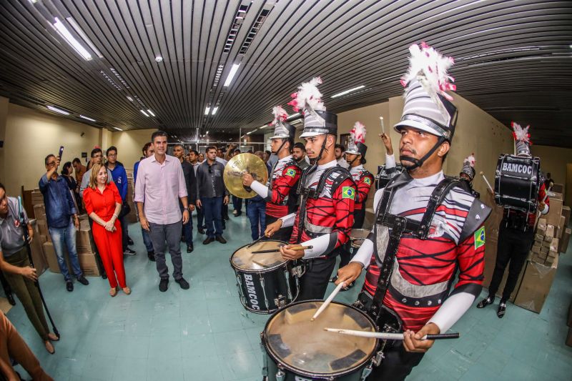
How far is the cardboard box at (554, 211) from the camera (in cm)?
351.0
